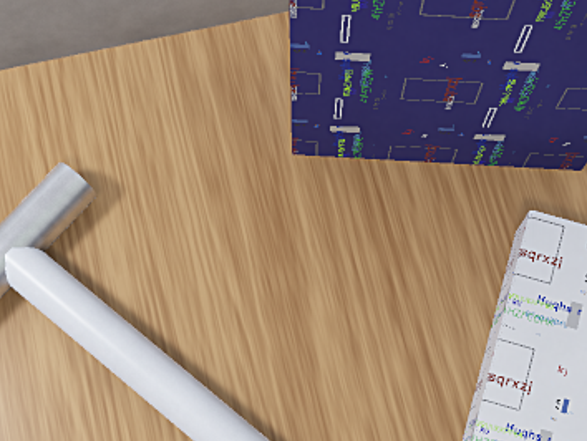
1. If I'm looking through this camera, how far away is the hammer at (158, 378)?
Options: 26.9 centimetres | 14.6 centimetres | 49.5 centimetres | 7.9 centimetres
49.5 centimetres
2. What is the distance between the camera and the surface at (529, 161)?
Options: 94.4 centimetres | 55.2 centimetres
55.2 centimetres
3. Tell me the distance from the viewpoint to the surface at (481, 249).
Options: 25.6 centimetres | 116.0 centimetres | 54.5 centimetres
54.5 centimetres
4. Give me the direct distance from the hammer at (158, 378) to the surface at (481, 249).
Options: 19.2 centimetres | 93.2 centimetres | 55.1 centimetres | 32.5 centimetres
19.2 centimetres
